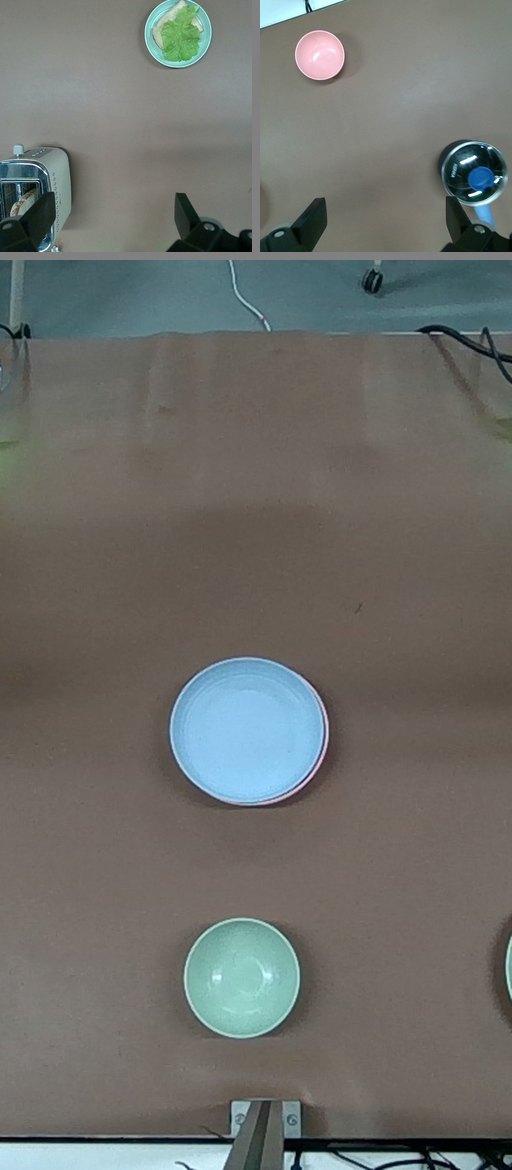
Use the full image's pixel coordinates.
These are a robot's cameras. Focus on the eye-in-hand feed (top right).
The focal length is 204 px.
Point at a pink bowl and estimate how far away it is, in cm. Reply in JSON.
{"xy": [318, 54], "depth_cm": 59.9}
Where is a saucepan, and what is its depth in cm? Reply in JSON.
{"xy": [474, 172], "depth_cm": 51.2}
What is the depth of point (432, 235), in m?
0.632
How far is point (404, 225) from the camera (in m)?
0.631
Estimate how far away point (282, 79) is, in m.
0.613
